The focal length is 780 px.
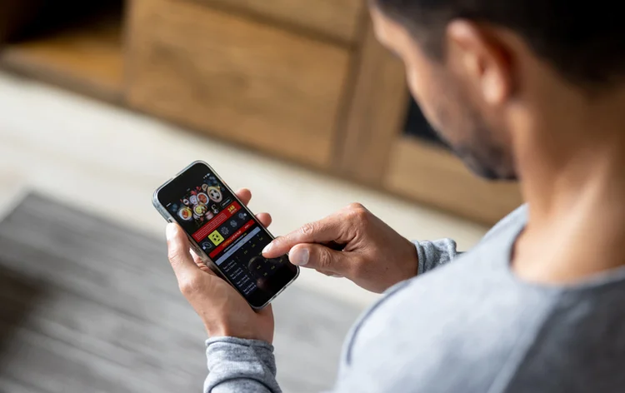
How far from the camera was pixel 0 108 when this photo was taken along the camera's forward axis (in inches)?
75.5

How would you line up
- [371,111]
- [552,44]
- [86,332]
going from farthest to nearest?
[371,111], [86,332], [552,44]

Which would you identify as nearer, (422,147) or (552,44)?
(552,44)

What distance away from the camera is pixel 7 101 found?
76.4 inches

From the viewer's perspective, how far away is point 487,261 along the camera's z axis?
1.80 feet

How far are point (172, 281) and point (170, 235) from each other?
0.72 m

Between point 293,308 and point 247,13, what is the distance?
2.12 feet

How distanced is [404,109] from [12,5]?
1.06 m

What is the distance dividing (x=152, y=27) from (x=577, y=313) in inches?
58.5

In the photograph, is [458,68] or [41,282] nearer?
[458,68]

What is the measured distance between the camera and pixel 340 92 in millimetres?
1732

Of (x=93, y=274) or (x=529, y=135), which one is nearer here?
(x=529, y=135)

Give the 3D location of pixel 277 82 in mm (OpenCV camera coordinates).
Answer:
(-80, -257, 1771)

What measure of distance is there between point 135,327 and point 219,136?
0.58 metres

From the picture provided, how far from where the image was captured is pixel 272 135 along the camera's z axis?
184cm

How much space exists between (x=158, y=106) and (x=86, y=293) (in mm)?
555

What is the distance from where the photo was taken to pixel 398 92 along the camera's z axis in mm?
1669

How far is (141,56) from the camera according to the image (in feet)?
6.08

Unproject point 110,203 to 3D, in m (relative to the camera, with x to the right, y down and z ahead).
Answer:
(-0.45, 0.02, 1.73)

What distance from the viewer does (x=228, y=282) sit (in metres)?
0.90

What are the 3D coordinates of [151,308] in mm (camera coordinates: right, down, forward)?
(-314, 219, 1530)

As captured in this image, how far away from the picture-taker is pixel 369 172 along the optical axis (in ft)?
5.93

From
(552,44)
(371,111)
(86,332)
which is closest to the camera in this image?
(552,44)
